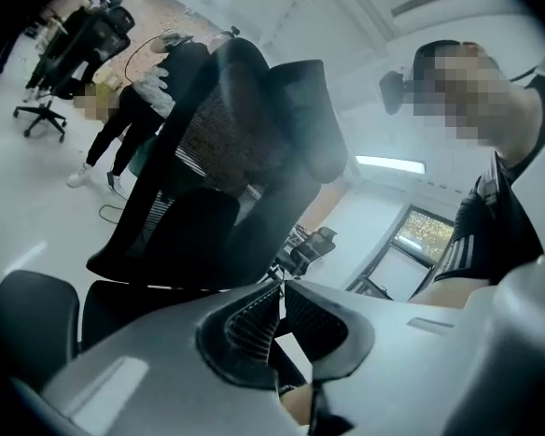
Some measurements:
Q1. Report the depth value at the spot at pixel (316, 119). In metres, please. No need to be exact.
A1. around 0.31 metres

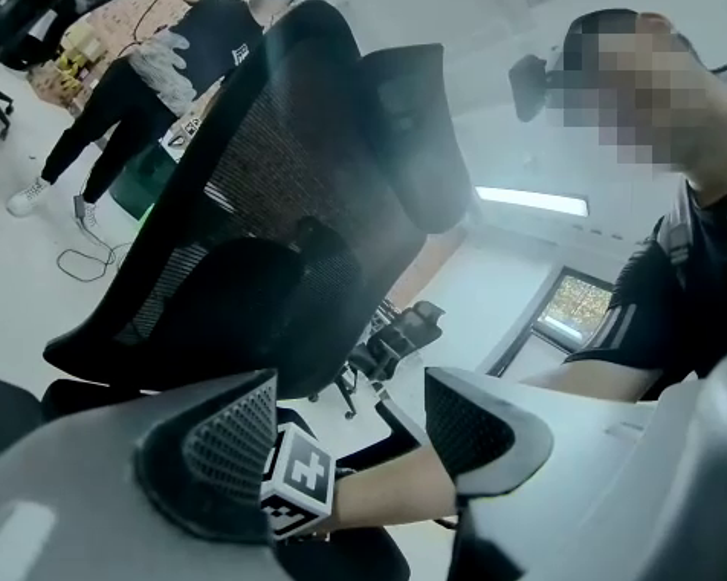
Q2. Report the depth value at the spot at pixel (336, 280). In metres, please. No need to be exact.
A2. around 0.37 metres

